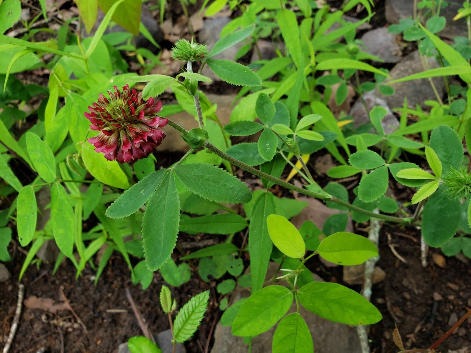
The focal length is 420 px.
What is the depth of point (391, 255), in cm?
34.1
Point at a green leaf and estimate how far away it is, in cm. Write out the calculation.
Pixel: (260, 239)
Opposite edges: (256, 291), (263, 192)
Apparent size = √((263 − 256)² + (291 − 192)²) = 99 px
Physical size ≈ 5.5 cm
Distance from the camera = focal length × physical size ÷ apparent size = 420 × 5.5 ÷ 99 = 23.3 cm
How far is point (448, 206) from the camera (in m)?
0.23
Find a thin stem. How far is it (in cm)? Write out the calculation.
Pixel: (288, 185)
Opposite edges: (168, 123), (407, 222)
Apparent size = √((407 − 168)² + (222 − 123)²) = 259 px
Physical size ≈ 14.2 cm
Distance from the camera = focal length × physical size ÷ apparent size = 420 × 14.2 ÷ 259 = 23.0 cm
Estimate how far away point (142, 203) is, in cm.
19.9
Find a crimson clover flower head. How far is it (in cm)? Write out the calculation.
Pixel: (126, 124)
Opposite edges: (88, 108), (161, 141)
Apparent size = √((161 − 88)² + (141 − 108)²) = 80 px
Physical size ≈ 3.8 cm
Distance from the camera = focal length × physical size ÷ apparent size = 420 × 3.8 ÷ 80 = 19.9 cm
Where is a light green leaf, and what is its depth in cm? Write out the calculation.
Pixel: (160, 223)
Opposite edges: (153, 270), (170, 172)
Apparent size = √((170 − 153)² + (270 − 172)²) = 99 px
Physical size ≈ 4.6 cm
Distance from the camera = focal length × physical size ÷ apparent size = 420 × 4.6 ÷ 99 = 19.5 cm
